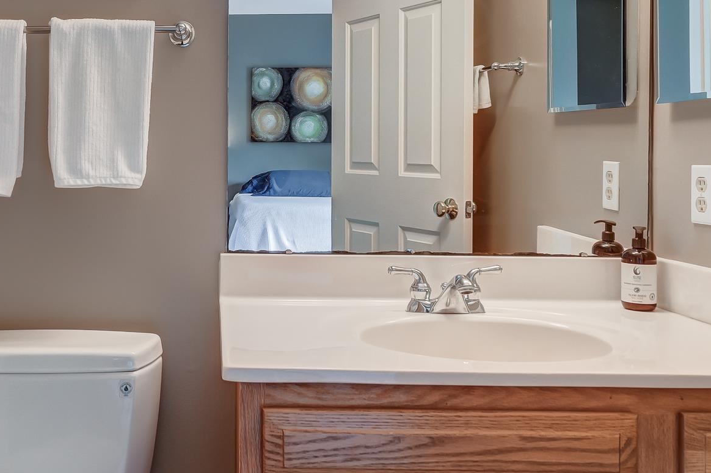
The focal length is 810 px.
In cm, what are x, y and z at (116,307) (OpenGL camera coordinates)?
(-48, -14, -159)

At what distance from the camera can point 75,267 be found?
1562 millimetres

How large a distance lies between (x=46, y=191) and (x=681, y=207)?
119 centimetres

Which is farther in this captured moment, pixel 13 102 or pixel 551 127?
pixel 551 127

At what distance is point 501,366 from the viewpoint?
3.95 ft

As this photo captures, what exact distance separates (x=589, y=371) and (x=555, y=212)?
0.57 metres

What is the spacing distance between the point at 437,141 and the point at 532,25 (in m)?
0.29

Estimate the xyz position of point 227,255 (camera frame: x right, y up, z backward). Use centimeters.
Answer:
(-26, -4, -159)

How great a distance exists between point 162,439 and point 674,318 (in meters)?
0.97

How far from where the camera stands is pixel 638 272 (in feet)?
5.42

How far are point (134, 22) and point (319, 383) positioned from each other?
77 centimetres

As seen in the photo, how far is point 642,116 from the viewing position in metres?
1.71

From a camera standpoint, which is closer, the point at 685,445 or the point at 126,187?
the point at 685,445

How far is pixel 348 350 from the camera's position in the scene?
124 cm

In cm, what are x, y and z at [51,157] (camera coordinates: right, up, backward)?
(-57, 15, -144)

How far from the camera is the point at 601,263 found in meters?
1.73

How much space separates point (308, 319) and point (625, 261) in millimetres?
622

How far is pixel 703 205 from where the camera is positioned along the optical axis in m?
1.57

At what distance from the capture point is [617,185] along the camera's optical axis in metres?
1.71

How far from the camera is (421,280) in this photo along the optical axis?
1544 millimetres
